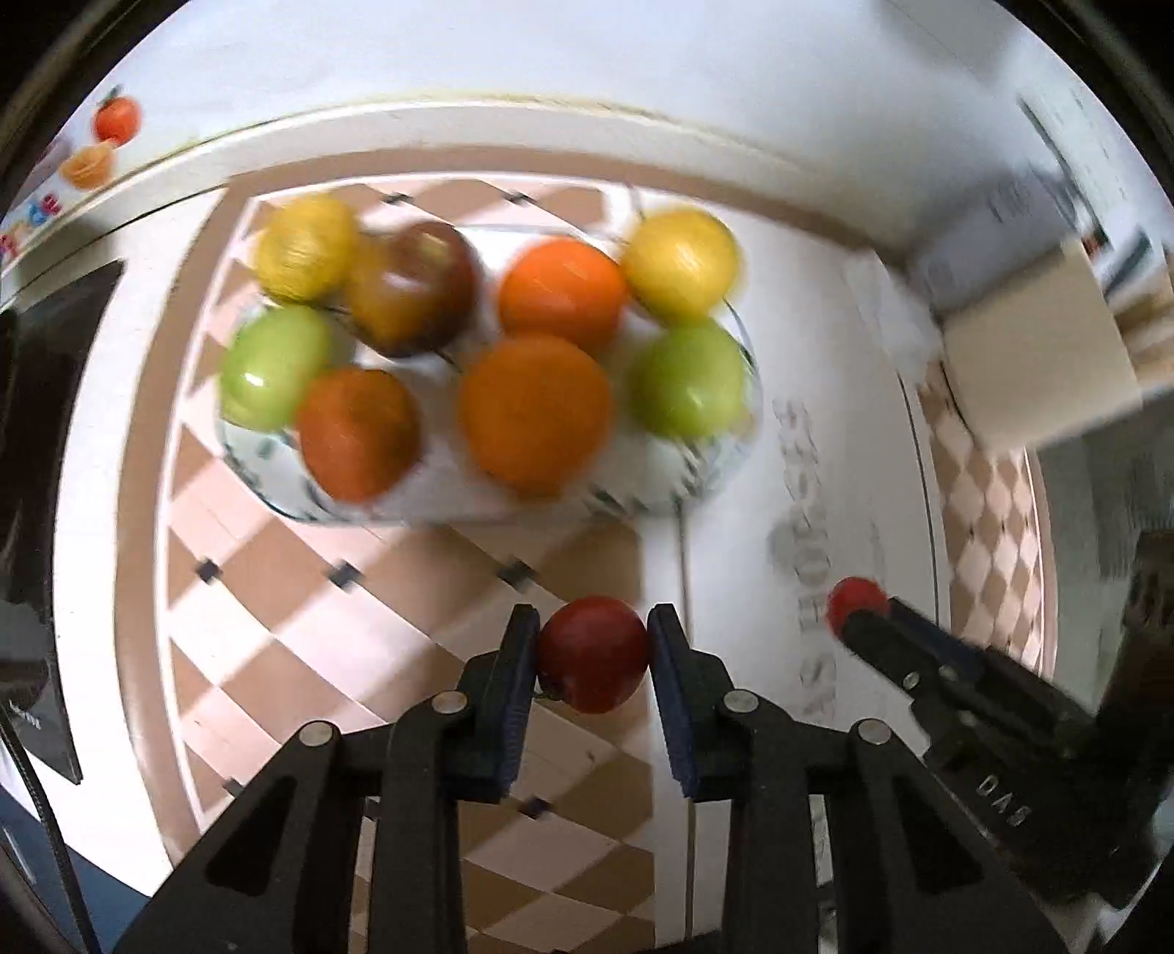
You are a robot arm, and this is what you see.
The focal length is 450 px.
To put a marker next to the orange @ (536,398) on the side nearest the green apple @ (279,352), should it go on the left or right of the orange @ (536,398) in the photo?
left
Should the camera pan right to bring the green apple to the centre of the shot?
no
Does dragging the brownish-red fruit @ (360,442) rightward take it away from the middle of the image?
no
